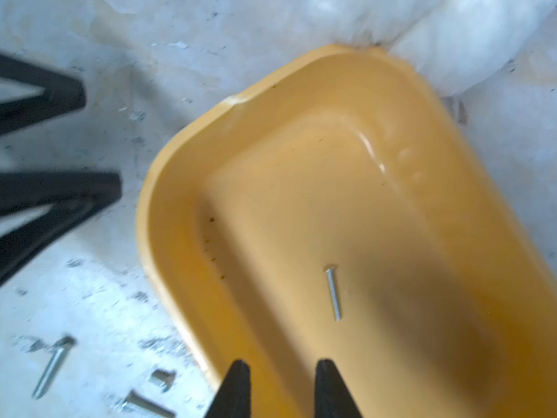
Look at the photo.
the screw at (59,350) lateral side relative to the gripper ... Left
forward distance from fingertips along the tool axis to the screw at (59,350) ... 75mm
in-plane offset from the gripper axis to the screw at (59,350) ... Left by 131mm and down by 79mm
